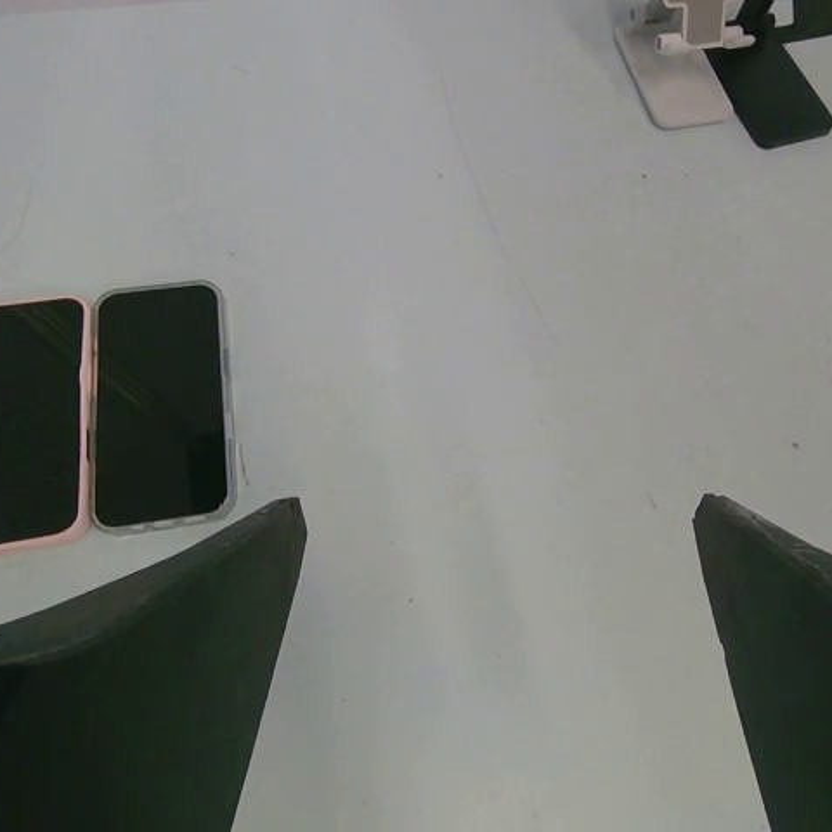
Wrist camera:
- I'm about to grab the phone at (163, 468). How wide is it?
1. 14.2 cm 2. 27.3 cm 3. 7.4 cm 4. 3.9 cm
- 3
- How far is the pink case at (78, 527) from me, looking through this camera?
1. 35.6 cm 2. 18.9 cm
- 1
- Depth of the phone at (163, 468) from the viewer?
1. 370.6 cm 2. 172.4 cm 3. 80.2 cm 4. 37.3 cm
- 4
